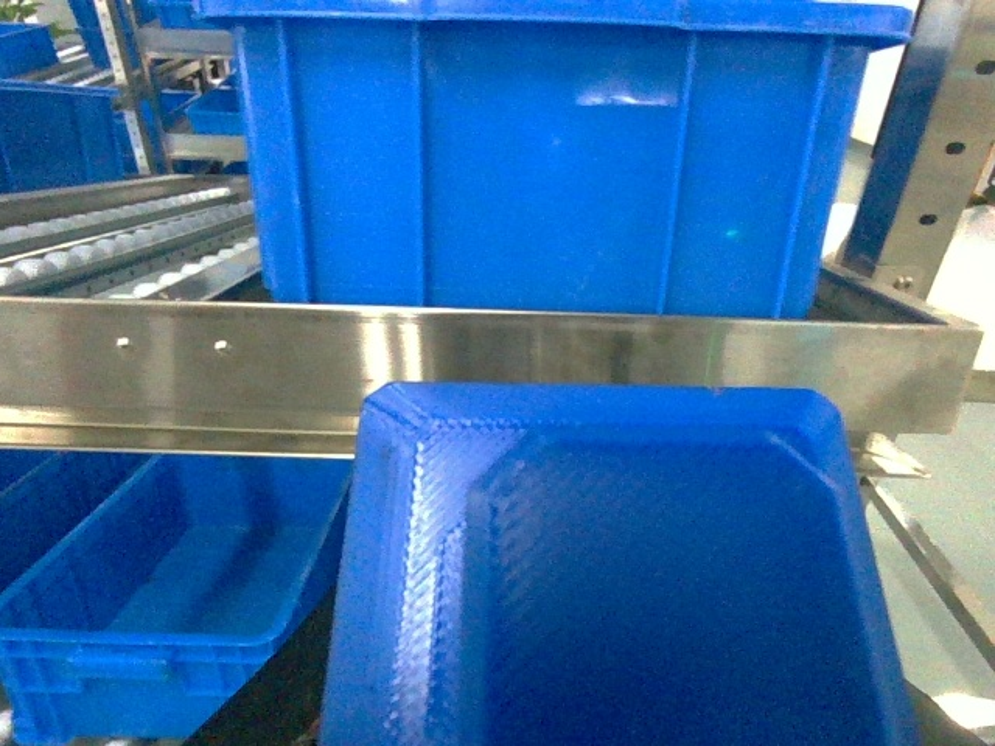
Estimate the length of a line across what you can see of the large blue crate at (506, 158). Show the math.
Physical size ~ 31.1 cm
Edge pixels: (251, 158), (841, 158)
Size in the image = 841 - 251 = 590 px
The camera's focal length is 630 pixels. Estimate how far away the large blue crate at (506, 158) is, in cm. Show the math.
Distance from the camera = focal length * physical size / size in the image = 630 * 31.1 / 590 = 33.2 cm
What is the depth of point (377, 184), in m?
0.333
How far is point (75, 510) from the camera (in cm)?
93.6
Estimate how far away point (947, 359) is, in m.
0.370
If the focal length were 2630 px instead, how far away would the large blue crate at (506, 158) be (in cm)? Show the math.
Distance from the camera = focal length * physical size / size in the image = 2630 * 31.1 / 590 = 138.6 cm
